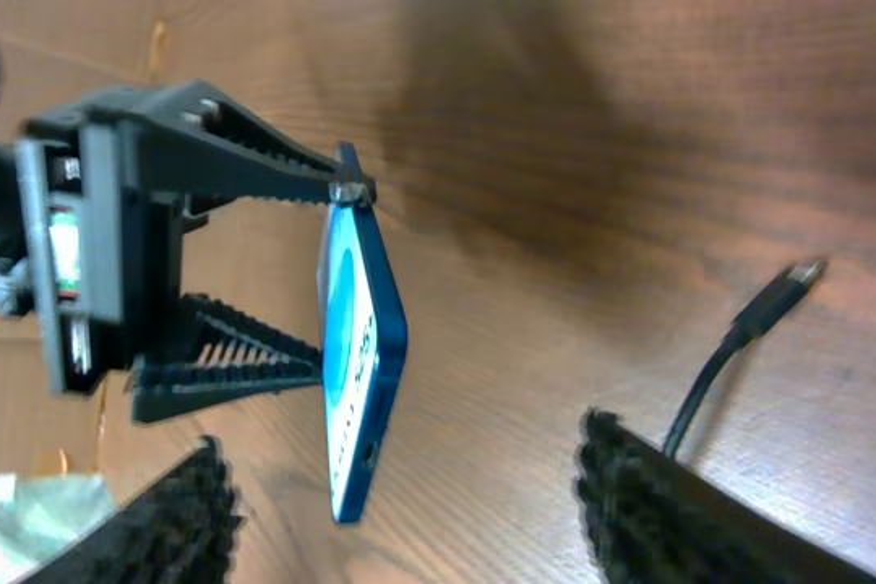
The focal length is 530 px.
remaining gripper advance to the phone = 3.5 cm
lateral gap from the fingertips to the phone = 0.8 cm left
